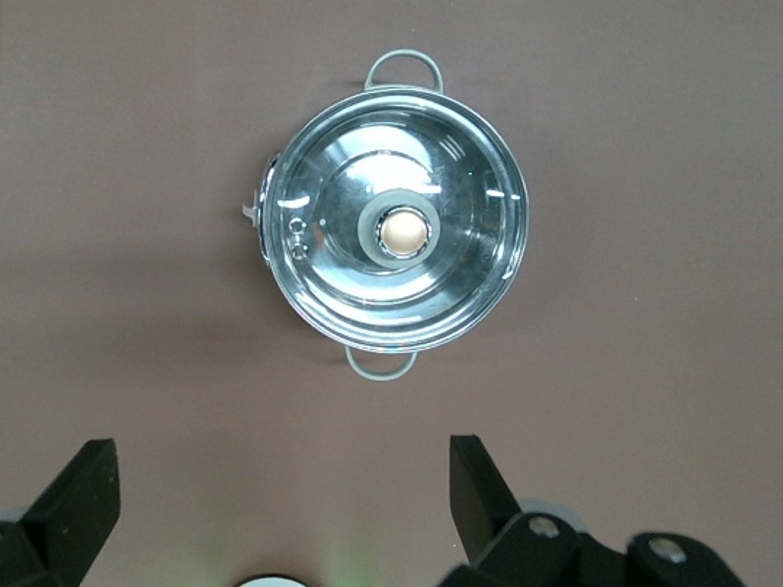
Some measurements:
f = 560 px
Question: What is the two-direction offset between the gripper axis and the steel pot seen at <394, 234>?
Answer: right by 7.3 centimetres, then up by 3.1 centimetres

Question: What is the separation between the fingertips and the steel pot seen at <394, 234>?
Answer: 30.9 centimetres

